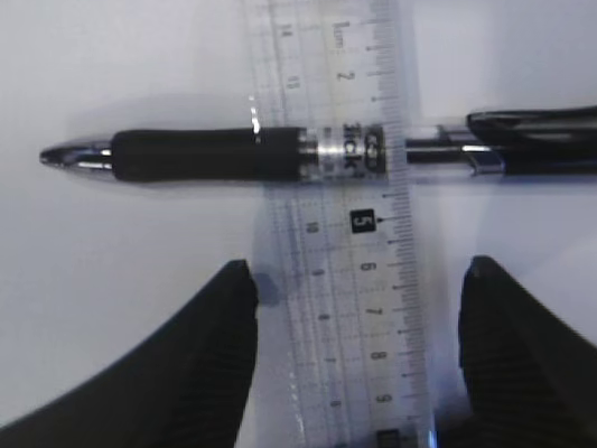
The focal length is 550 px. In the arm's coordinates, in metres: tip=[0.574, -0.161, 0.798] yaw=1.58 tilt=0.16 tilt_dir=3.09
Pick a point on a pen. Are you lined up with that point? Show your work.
Pen: pixel (370, 149)
Going straight down, the gripper lands at: (354, 273)
Offset right in the picture ≈ 0.002 m
Offset up in the picture ≈ 0.029 m
Picture right, in the arm's axes = (cos(yaw), sin(yaw)) = (cos(1.58), sin(1.58)) = (-0.009, 1.000)
Picture up, in the arm's axes = (-sin(yaw), cos(yaw)) = (-1.000, -0.009)
Move = offset right · picture right + offset up · picture up = 0.002 · (-0.009, 1.000) + 0.029 · (-1.000, -0.009) = (-0.029, 0.002) m
Goal = tip + move = (0.574, -0.161) + (-0.029, 0.002) = (0.545, -0.159) m
Length of the move = √((-0.029)² + 0.002²) = 0.029 m
Lined up (within 0.02 m)? 0.029 ≥ 0.02, so no
